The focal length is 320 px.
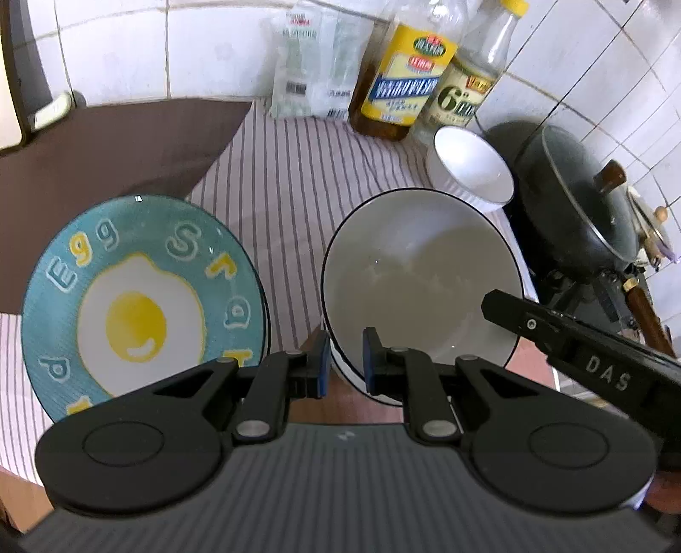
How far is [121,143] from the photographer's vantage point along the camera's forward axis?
28.3 cm

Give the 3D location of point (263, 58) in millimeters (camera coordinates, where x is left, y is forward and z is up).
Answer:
(100, 326, 252)

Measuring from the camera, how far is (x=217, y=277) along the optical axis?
0.230 meters

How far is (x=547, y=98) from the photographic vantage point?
0.419 m

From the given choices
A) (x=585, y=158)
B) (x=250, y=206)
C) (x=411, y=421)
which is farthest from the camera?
(x=585, y=158)

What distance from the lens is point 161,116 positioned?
1.034ft

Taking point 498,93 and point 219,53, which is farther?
point 498,93

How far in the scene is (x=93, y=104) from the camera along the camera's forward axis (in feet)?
0.967

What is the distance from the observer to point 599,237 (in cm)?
31.0

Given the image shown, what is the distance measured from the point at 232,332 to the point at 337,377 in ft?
0.315

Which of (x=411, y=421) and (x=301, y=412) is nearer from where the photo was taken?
(x=411, y=421)

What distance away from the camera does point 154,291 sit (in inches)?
8.56

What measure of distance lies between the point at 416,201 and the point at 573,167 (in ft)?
1.120

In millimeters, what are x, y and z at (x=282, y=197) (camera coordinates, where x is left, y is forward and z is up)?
(62, 315, 66)

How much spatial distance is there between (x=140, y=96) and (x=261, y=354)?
0.379 meters

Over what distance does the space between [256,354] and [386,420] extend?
13.1cm

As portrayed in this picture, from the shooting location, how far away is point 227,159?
315mm

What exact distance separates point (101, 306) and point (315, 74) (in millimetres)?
320

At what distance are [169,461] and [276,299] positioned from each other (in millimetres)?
226

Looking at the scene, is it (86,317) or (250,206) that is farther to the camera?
(250,206)

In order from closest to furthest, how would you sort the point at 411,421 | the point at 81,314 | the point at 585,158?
the point at 411,421, the point at 81,314, the point at 585,158

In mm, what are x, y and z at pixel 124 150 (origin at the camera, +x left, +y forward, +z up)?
(250, 281, 127)

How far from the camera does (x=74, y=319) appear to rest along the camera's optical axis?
0.596 feet
